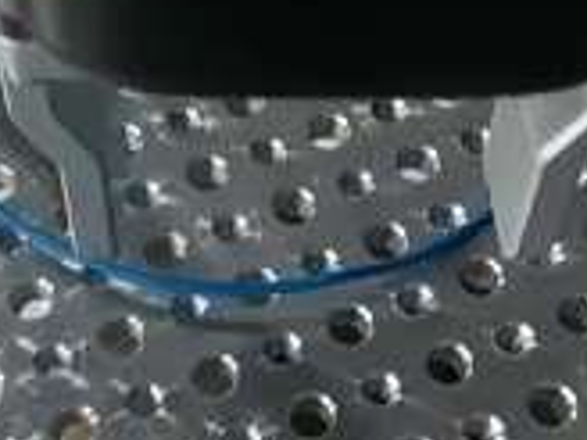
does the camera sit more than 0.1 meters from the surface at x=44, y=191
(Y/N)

Y

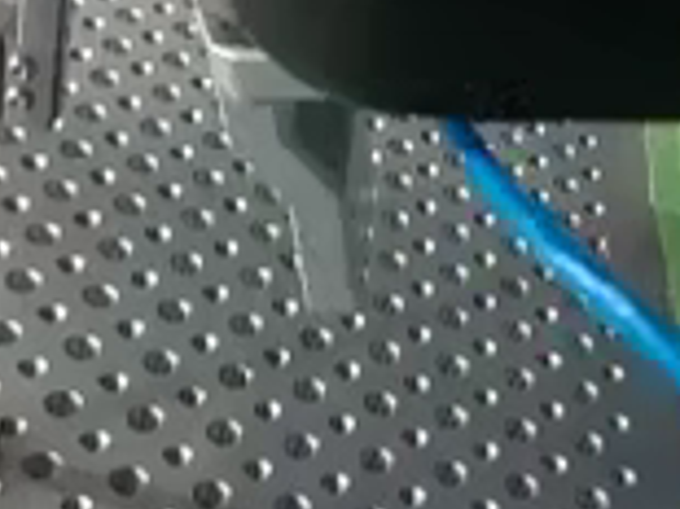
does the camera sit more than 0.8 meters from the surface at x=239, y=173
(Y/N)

N

